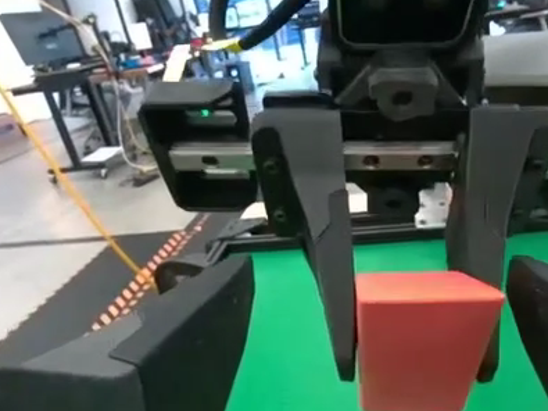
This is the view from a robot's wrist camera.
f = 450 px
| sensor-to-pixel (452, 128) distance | 0.16 m |
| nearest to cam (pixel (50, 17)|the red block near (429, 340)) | the red block near (429, 340) |
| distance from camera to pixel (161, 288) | 0.64 m |
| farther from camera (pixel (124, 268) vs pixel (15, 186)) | pixel (15, 186) |
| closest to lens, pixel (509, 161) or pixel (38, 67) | pixel (509, 161) |
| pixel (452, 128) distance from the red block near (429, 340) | 0.09 m |
